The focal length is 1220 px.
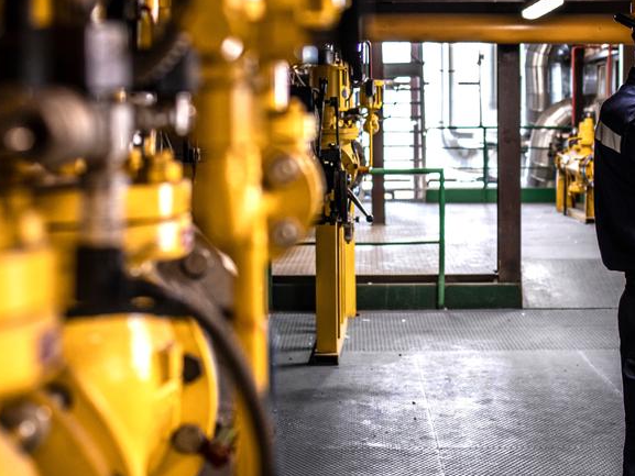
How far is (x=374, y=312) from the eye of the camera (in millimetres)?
8894

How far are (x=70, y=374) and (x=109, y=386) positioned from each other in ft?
0.21

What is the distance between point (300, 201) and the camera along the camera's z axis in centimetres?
145

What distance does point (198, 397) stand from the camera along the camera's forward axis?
1.55 meters

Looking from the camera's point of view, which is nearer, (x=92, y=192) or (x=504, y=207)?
(x=92, y=192)

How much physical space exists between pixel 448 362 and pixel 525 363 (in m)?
0.44

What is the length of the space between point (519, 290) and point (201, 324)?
8011 mm

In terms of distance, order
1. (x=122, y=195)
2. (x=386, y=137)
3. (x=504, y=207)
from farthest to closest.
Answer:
(x=386, y=137) > (x=504, y=207) > (x=122, y=195)

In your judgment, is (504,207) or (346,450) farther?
(504,207)

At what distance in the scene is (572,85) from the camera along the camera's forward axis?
670 inches

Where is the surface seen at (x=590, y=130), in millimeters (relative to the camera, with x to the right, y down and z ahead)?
(3069, -1212, 13647)

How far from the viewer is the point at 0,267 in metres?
0.78

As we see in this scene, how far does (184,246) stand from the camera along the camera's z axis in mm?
1482

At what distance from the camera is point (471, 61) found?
71.8ft

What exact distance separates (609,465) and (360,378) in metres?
1.99

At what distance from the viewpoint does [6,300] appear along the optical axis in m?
0.79

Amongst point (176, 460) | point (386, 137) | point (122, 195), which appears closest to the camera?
point (122, 195)

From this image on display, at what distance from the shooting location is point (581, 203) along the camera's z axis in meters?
15.7

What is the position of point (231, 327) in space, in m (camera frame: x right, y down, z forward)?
(-0.10, 0.10, 1.37)

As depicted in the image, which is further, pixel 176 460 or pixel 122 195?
pixel 176 460

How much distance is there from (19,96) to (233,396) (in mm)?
874

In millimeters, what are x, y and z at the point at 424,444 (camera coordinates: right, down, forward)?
(468, 906, 5331)

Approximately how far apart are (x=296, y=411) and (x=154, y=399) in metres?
4.63
